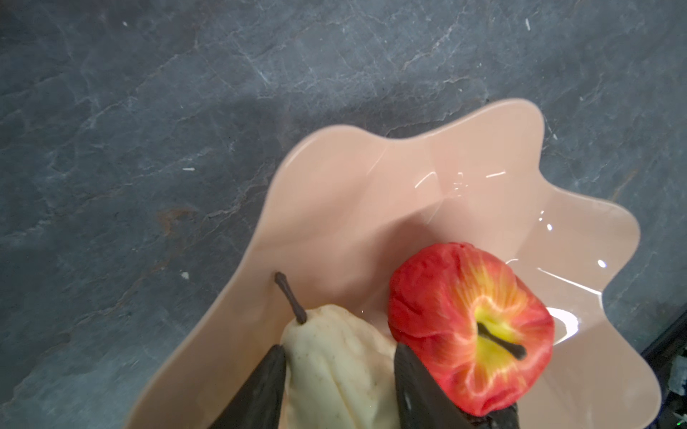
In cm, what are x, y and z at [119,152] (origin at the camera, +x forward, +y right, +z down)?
(12.0, -11.2, -3.1)

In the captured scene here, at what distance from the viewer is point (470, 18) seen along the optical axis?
182 millimetres

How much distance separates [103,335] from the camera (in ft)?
0.391

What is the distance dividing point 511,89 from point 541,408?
0.716 feet

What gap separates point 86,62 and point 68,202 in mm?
64

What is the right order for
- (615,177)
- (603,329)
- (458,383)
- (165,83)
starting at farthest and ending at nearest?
(615,177), (603,329), (165,83), (458,383)

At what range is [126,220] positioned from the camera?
4.78 inches

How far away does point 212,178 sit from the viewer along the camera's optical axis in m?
0.132

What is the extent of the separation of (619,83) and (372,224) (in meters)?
0.300

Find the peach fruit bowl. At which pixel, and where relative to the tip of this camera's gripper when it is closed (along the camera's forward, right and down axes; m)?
(409, 156), offset (0.017, 0.032, -0.078)

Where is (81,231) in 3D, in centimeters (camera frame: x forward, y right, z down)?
(11.6, -12.7, 0.6)

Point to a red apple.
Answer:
(464,326)

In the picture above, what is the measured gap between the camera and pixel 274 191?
0.258 feet

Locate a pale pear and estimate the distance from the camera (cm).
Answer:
(335, 364), 8.3 cm

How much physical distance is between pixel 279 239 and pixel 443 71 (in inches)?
6.61

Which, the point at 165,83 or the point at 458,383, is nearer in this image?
the point at 458,383

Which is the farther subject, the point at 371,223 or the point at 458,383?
the point at 371,223

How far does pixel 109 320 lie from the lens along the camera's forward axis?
120 millimetres

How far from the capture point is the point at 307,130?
0.147 meters

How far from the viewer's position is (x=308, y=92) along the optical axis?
14.7 cm
